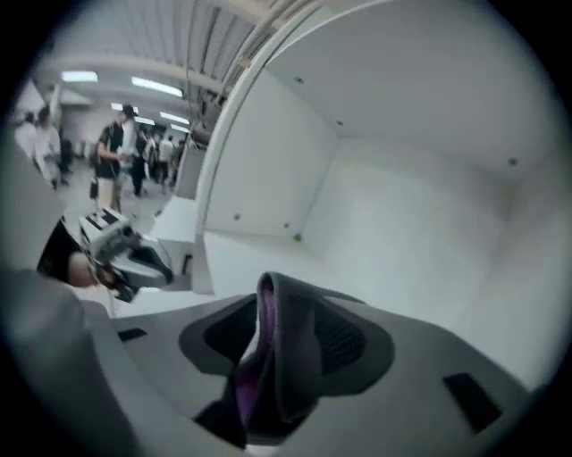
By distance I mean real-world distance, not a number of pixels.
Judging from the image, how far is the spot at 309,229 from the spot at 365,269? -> approx. 0.170 m
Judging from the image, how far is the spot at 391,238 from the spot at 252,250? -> approx. 0.253 m
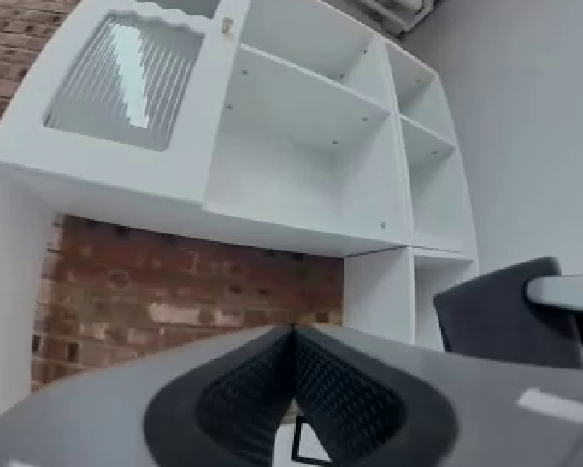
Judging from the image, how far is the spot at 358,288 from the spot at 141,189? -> approx. 0.524 m
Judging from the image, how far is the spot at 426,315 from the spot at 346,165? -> approx. 0.516 m
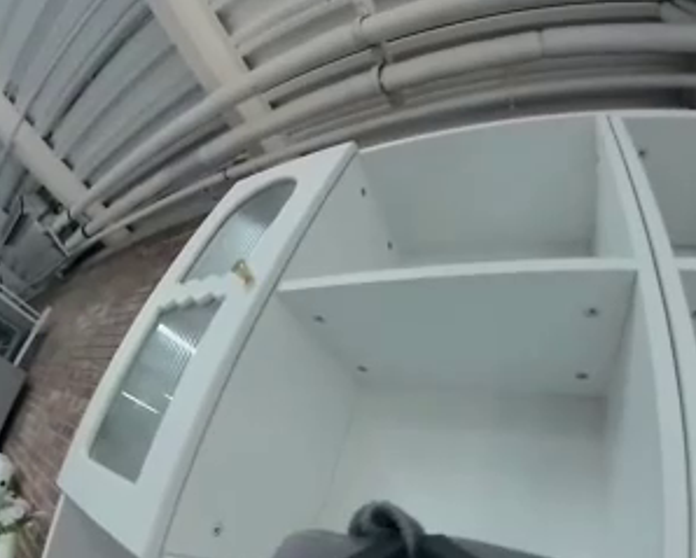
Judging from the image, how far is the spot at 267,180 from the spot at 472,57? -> approx. 0.757 m
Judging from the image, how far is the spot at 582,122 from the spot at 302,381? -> approx. 0.548 m
